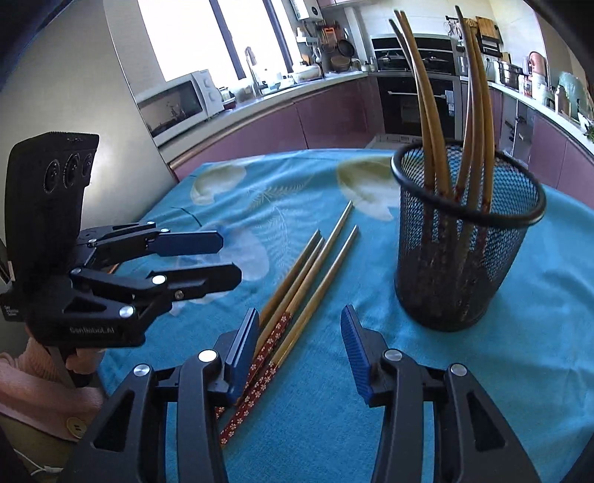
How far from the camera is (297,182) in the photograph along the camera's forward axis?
29.9cm

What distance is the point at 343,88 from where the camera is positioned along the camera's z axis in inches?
52.97

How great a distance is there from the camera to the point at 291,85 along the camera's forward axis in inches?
59.52

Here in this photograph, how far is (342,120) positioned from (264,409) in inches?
68.44

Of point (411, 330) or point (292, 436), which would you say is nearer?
point (292, 436)

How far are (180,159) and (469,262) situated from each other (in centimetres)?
73.6

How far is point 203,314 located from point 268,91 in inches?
66.84

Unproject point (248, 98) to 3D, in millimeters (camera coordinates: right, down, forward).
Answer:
(-333, -1066, 1242)

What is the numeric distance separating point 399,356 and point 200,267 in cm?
10.8

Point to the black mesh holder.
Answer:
(467, 245)

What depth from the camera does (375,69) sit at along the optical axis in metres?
1.687

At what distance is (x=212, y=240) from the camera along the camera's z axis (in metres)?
0.170

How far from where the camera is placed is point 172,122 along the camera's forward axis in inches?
27.01

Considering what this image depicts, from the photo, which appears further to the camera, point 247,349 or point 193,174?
point 193,174

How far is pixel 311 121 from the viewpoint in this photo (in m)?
1.115

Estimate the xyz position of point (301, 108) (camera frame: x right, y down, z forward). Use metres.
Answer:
(0.018, -0.777, 1.011)

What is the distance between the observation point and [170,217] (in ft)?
1.168
